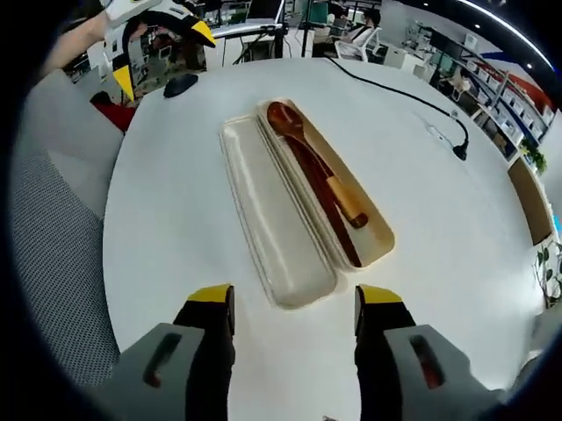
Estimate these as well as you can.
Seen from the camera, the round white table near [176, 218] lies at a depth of 0.16 m.
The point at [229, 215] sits 0.16 m from the camera.
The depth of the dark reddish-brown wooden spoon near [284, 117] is 0.21 m.
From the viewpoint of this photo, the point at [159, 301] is 0.12 m away.
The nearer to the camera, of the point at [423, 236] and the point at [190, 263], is the point at [190, 263].
